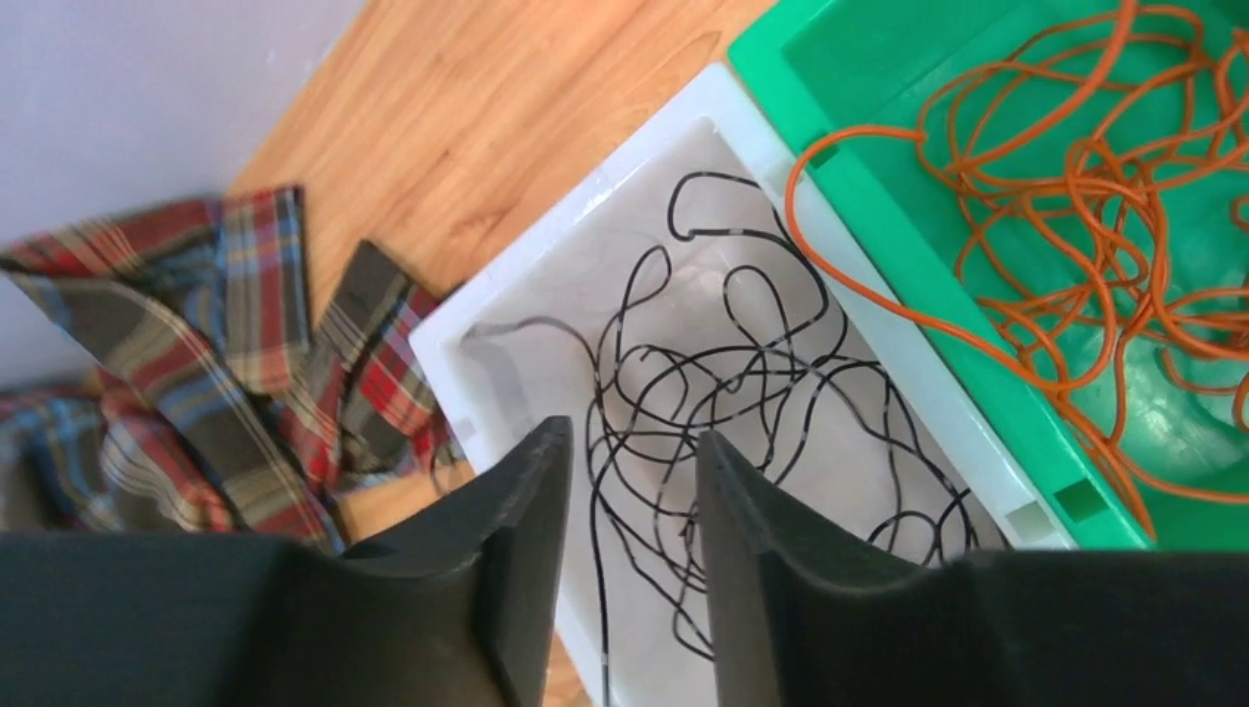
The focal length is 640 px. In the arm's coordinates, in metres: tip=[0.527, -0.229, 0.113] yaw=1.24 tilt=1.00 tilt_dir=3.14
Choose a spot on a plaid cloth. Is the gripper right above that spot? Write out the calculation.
Plaid cloth: at (249, 416)
Spot straight below the gripper: (743, 424)
Gap right in the image ≈ -0.246 m
Gap up in the image ≈ -0.005 m
Image right, in the arm's axes = (cos(yaw), sin(yaw)) = (cos(1.24), sin(1.24)) = (0.325, 0.946)
Image up, in the arm's axes = (-sin(yaw), cos(yaw)) = (-0.946, 0.325)
Move = gap right · image right + gap up · image up = -0.246 · (0.325, 0.946) + (-0.005) · (-0.946, 0.325) = (-0.075, -0.234) m
Goal = tip + move = (0.527, -0.229) + (-0.075, -0.234) = (0.452, -0.463) m
Length of the move = √((-0.075)² + (-0.234)²) = 0.246 m
Lined up (within 0.02 m)? 0.246 ≥ 0.02, so no
